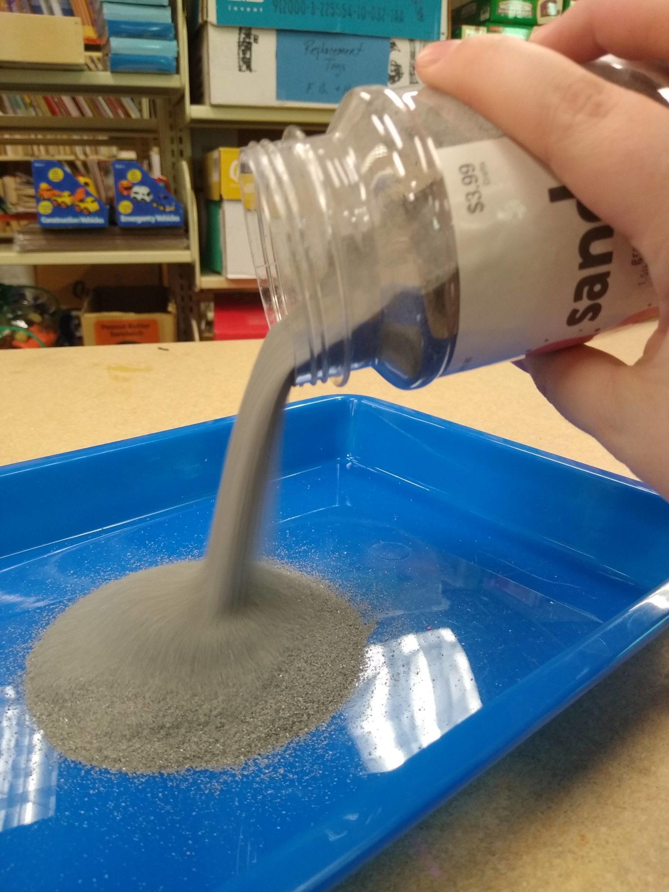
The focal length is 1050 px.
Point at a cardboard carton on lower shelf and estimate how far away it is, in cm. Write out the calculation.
Position in the image: (128, 317)
Edge pixels: (81, 319), (176, 314)
Span in pixels = √((176 − 81)² + (319 − 314)²) = 95 px
Real span ≈ 19.3 cm
Distance = focal length × real span ÷ span in pixels = 1050 × 19.3 ÷ 95 = 213.3 cm
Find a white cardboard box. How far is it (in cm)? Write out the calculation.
Position in the image: (257, 67)
Edge pixels: (201, 67), (414, 65)
Span in pixels = √((414 − 201)² + (67 − 65)²) = 213 px
Real span ≈ 39.4 cm
Distance = focal length × real span ÷ span in pixels = 1050 × 39.4 ÷ 213 = 194.2 cm
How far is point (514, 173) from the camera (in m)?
0.925
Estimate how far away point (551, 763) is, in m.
0.975
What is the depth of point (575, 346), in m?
0.982
